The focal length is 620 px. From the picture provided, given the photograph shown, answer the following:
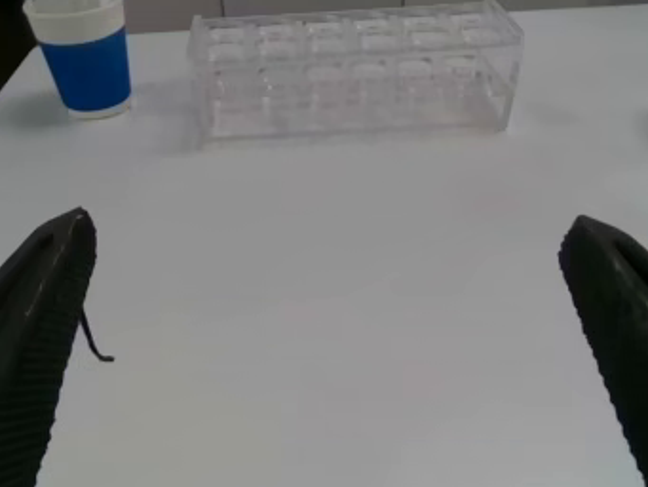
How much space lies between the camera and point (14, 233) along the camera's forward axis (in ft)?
1.272

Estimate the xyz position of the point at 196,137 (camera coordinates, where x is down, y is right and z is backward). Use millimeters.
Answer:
(-83, -101, -480)

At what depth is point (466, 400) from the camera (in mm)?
294

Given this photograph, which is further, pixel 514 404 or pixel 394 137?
pixel 394 137

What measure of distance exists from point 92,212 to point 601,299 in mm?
364

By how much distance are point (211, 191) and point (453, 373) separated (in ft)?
0.687

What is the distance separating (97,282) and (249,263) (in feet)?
0.298

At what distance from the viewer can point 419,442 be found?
276 millimetres

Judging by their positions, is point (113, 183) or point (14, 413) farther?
point (113, 183)

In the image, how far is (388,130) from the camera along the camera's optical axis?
0.483 meters

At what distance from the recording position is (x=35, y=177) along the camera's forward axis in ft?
1.436

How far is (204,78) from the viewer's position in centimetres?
44.7

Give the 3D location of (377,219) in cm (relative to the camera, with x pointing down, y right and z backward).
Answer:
(-1.5, 3.3, -39.8)

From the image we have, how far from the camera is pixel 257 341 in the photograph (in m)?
0.321

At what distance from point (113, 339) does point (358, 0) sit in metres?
1.218

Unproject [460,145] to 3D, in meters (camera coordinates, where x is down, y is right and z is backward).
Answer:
(-0.072, 0.100, -0.466)

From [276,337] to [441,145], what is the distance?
219mm

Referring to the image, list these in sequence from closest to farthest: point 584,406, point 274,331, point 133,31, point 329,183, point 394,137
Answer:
1. point 584,406
2. point 274,331
3. point 329,183
4. point 394,137
5. point 133,31

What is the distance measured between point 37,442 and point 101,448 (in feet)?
0.686

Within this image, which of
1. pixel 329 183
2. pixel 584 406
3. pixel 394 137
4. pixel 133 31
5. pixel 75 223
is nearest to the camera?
pixel 75 223

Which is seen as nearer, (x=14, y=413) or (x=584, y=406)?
(x=14, y=413)

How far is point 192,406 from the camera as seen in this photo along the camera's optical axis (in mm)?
290

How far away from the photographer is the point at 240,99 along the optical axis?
462 mm
